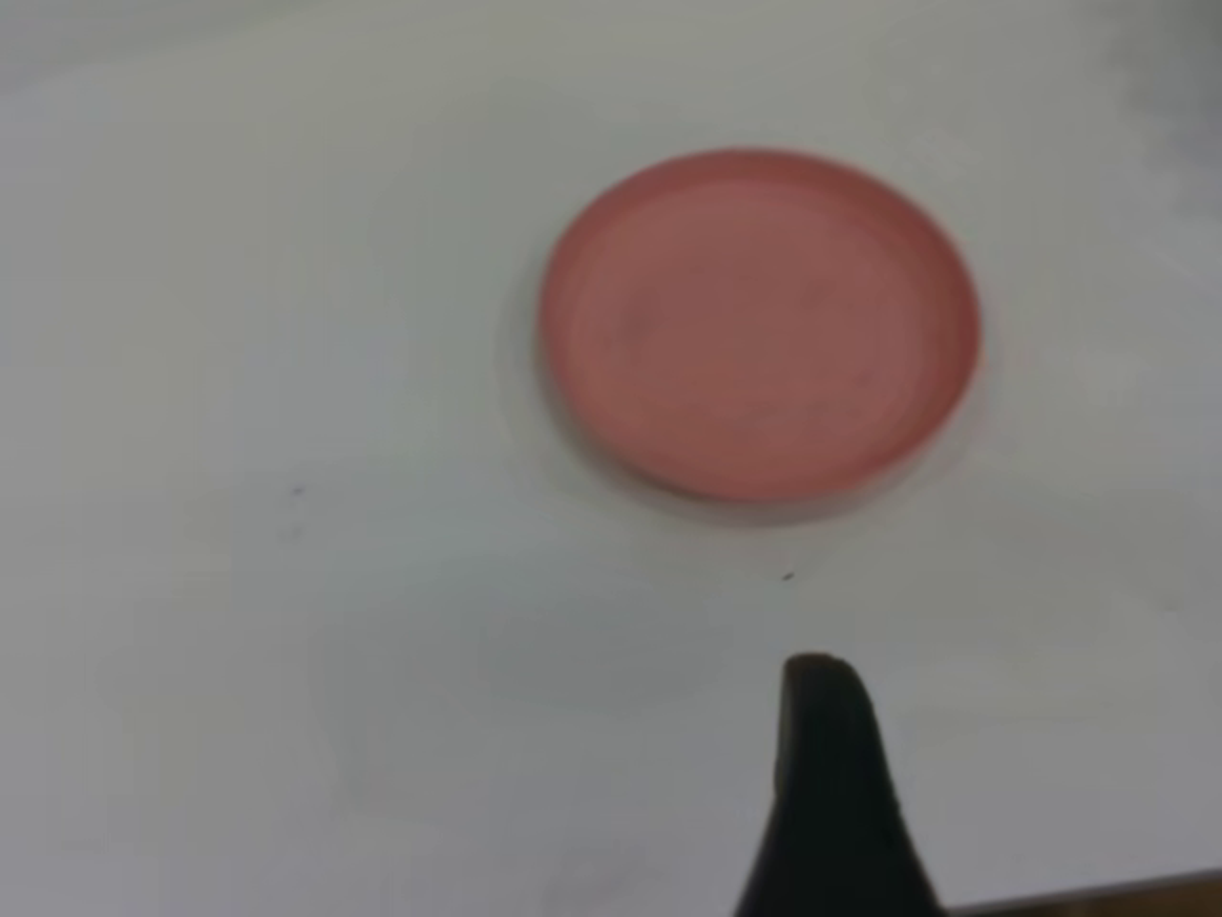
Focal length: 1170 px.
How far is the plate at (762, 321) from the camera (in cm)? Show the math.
Real size ≈ 20.0 cm
Edges: (539, 326), (980, 326)
Size in the image = 980 - 539 = 441 px
Depth = focal length · real size / size in the image = 1170 · 20.0 / 441 = 53.1 cm
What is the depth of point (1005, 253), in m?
0.571
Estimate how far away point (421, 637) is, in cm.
47.0
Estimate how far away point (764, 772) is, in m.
0.444
